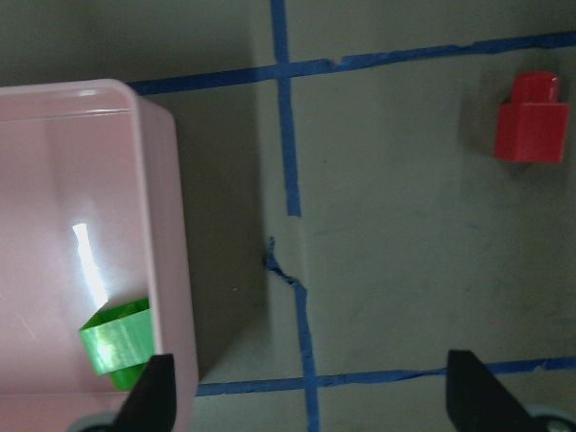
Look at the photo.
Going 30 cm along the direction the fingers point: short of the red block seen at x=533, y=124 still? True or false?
false
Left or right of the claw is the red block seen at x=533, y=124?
right
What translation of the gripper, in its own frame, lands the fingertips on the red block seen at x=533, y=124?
15.2 cm right / 9.6 cm up / 13.2 cm forward
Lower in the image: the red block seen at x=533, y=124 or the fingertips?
the fingertips
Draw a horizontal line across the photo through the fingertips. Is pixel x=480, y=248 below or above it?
above
